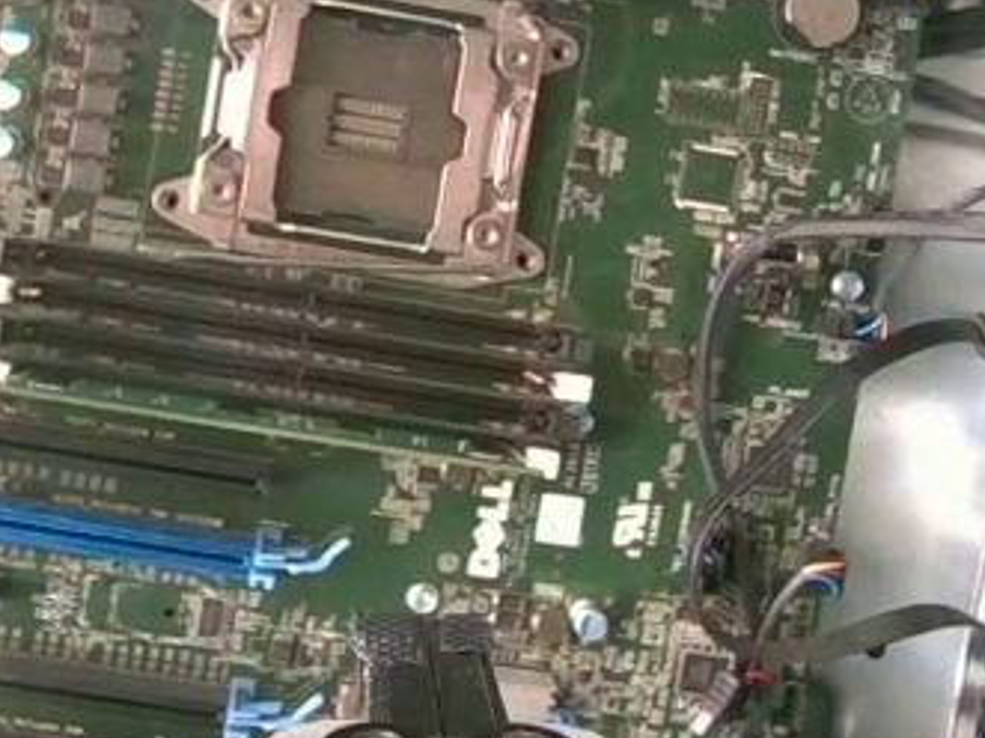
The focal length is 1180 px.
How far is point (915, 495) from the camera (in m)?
0.341
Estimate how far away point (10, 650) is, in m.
0.310
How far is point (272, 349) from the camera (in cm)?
30.9
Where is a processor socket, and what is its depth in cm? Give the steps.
Location: (373, 102)
Endpoints: (210, 93), (527, 146)
Size in pixels = √((527 - 210)² + (146 - 93)²) = 321 px
Actual size ≈ 8.4 cm
Depth = focal length · actual size / size in pixels = 1180 · 8.4 / 321 = 30.9 cm
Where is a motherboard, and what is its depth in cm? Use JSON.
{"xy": [272, 156], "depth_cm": 30.2}
